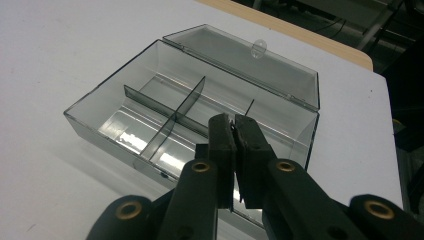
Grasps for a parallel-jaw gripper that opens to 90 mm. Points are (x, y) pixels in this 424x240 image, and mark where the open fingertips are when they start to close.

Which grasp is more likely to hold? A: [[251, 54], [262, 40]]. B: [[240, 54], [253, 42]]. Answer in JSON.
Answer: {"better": "A", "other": "slips"}

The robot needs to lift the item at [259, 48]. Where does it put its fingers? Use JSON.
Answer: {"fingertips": [[245, 43], [273, 53]]}

